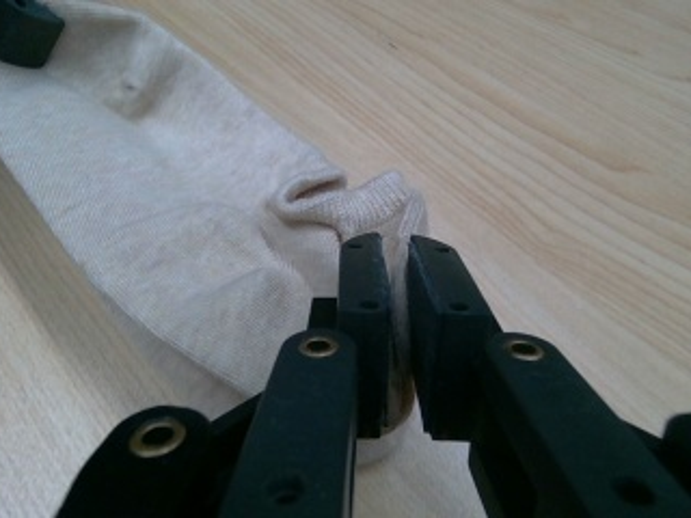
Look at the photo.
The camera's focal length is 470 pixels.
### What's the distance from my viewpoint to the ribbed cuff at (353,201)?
107 mm

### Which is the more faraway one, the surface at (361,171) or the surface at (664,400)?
The surface at (361,171)

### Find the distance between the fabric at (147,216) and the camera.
123 mm

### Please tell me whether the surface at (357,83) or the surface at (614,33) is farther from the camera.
The surface at (614,33)

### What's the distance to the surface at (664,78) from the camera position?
254 mm

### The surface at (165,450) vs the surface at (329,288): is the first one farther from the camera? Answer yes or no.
No

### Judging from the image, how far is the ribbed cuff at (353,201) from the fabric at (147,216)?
56 mm

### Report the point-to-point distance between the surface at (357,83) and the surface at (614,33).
175 mm

